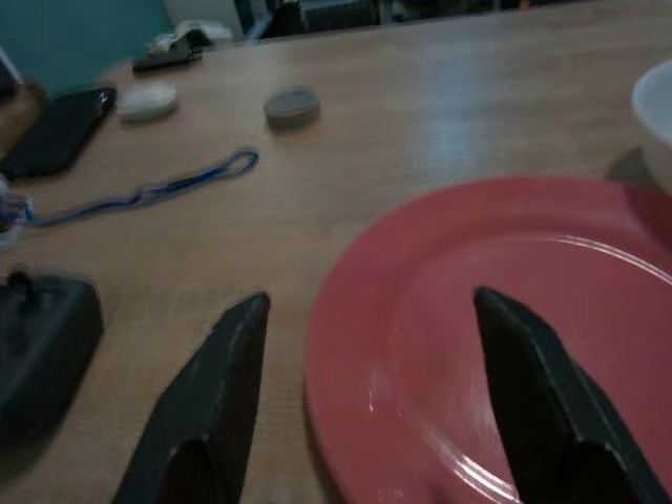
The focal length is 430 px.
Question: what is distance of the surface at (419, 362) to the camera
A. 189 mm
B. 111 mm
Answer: A.

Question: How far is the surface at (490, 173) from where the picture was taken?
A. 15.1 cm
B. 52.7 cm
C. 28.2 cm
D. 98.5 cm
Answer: C.

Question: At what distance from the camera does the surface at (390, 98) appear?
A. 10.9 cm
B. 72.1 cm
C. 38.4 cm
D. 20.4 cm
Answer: C.

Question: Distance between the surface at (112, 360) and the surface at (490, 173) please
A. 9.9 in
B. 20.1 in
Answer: A.

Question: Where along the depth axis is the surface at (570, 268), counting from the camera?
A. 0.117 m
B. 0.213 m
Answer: B.

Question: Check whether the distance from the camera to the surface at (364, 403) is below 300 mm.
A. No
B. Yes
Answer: B.

